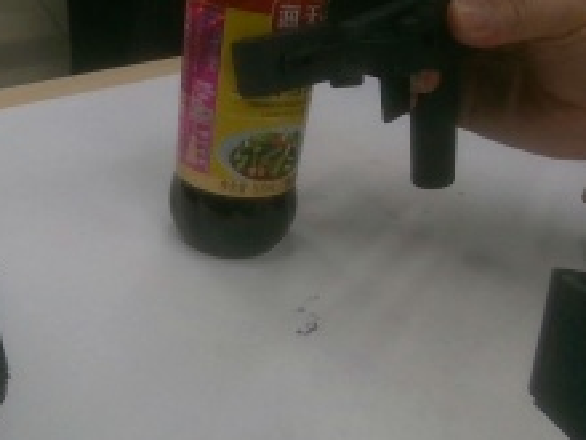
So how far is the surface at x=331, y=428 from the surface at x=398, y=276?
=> 11.5cm
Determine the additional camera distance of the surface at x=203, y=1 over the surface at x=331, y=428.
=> 3.2cm
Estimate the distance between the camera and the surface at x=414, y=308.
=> 27.9cm
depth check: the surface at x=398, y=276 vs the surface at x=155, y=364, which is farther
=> The surface at x=398, y=276
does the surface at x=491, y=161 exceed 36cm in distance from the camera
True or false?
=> True
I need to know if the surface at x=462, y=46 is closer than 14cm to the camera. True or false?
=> False
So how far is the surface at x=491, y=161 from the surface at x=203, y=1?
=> 31.2cm
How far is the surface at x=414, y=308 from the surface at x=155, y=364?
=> 12.7cm
